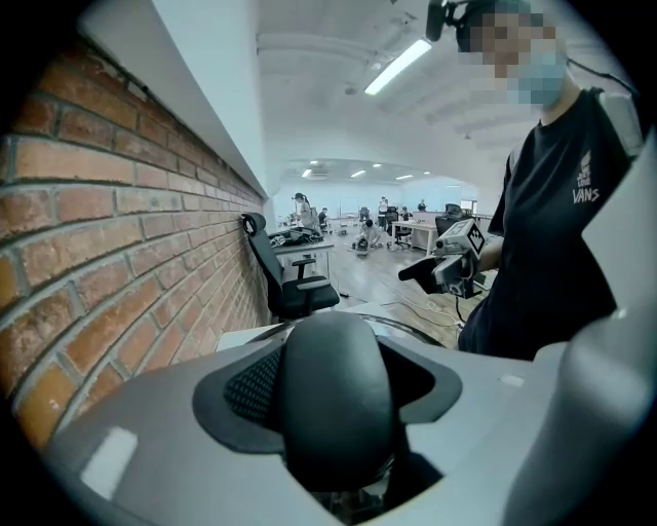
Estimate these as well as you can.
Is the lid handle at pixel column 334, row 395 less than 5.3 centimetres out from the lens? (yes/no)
No
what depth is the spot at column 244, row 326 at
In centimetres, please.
74.3 centimetres
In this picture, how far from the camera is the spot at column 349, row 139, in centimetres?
229.9 centimetres
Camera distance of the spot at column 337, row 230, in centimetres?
502.4 centimetres
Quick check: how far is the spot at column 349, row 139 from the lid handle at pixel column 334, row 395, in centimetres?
319.3 centimetres
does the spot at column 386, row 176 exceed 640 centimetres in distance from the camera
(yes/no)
No
